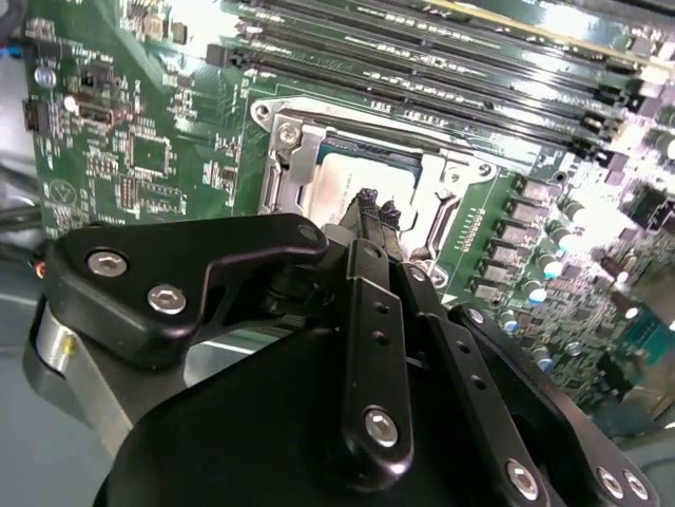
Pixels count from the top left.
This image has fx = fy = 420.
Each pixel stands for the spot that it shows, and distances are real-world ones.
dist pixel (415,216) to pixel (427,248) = 18 millimeters
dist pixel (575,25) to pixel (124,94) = 172 millimeters
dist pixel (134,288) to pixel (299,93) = 116 millimeters
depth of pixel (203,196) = 187 millimeters
